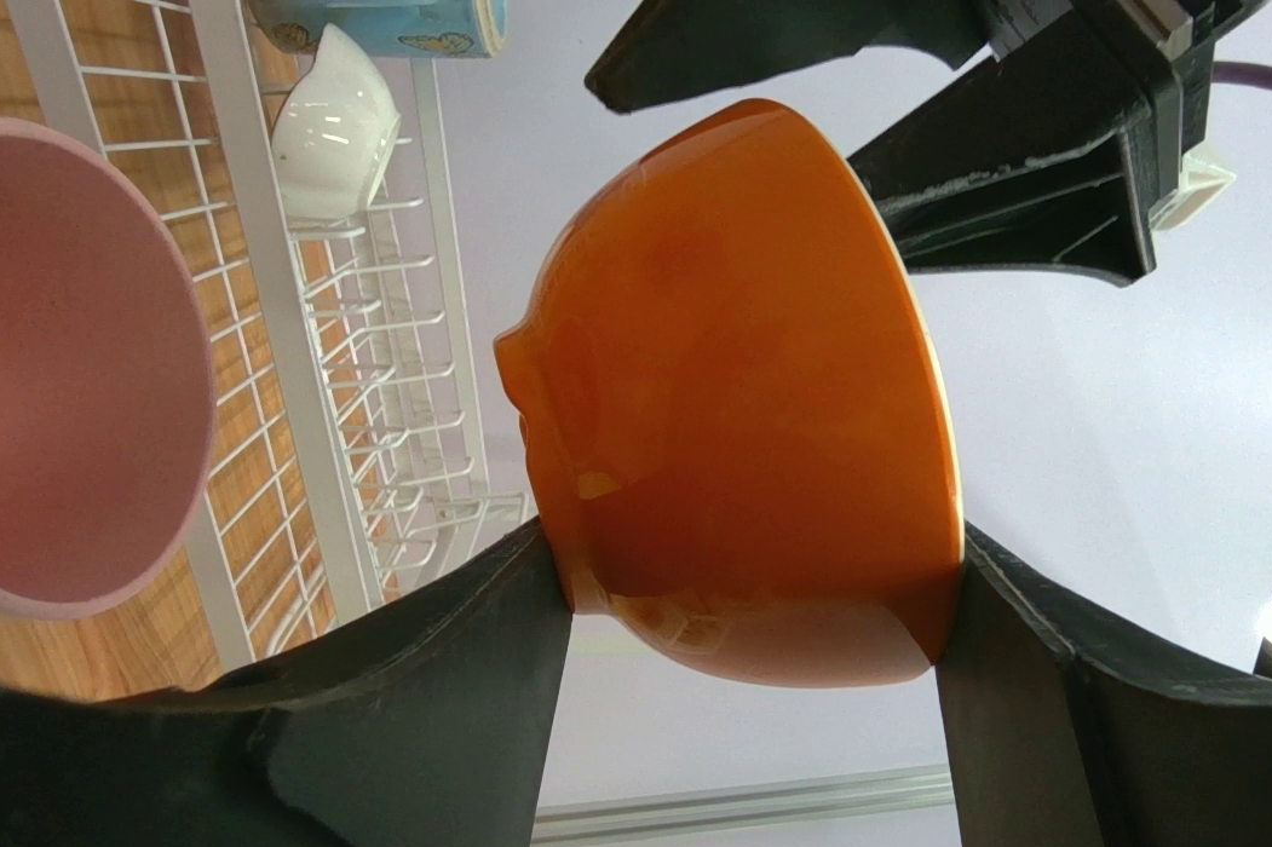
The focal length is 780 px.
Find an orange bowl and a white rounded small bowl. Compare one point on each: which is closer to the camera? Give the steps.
Orange bowl: at (719, 364), depth ≈ 11.0 cm
White rounded small bowl: at (337, 125), depth ≈ 35.1 cm
Comparison: 11.0 < 35.1
Closer to the camera: orange bowl
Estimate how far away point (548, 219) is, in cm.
60.7
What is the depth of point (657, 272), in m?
0.114
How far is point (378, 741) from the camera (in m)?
0.071
